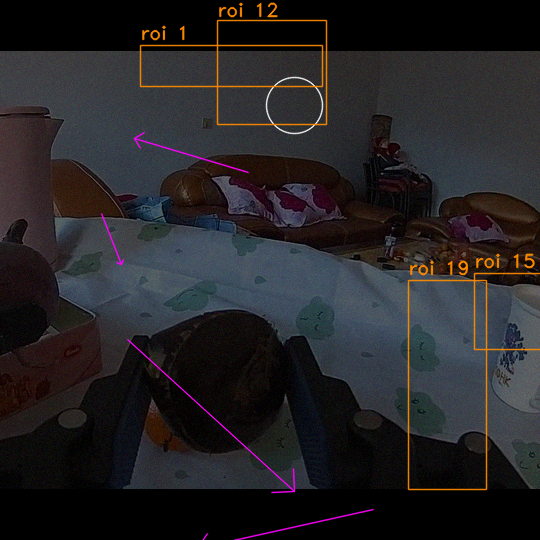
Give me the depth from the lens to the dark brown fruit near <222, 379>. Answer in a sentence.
The image puts the dark brown fruit near <222, 379> at a depth of 0.10 m.
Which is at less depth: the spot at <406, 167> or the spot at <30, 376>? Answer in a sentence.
Of the spot at <406, 167> and the spot at <30, 376>, the camera is closer to the spot at <30, 376>.
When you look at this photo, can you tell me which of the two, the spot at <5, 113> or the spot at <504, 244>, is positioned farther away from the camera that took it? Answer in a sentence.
In terms of distance to the camera, between the spot at <5, 113> and the spot at <504, 244> the larger belongs to the spot at <504, 244>.
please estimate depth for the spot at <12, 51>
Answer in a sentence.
Along the camera's viewing axis, the spot at <12, 51> is 1.72 m out.
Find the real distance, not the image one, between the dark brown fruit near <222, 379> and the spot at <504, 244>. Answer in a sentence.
The straight-line distance between the dark brown fruit near <222, 379> and the spot at <504, 244> is 3.56 m.
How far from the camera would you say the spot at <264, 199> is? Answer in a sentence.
The distance between the lens and the spot at <264, 199> is 2.67 m.
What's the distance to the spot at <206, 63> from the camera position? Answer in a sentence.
Seen from the camera, the spot at <206, 63> lies at a depth of 2.75 m.
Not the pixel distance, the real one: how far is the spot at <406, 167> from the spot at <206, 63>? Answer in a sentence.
The straight-line distance between the spot at <406, 167> and the spot at <206, 63> is 2.37 m.
